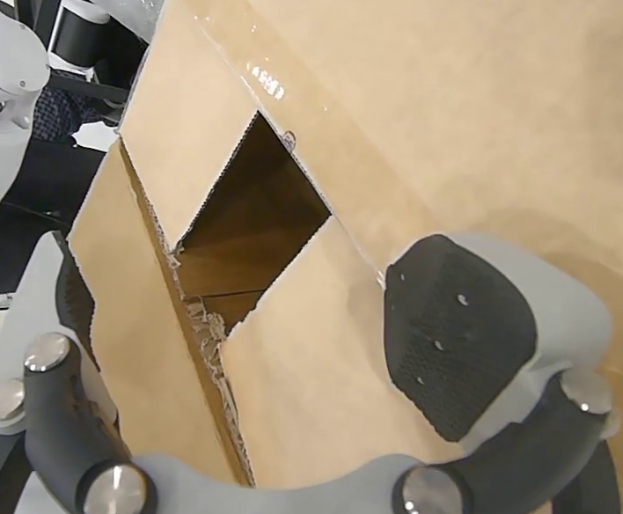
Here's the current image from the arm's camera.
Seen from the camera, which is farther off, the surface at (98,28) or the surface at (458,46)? the surface at (98,28)
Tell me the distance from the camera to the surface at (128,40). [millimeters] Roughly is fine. 1248 millimetres
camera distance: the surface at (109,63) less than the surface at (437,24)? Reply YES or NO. NO
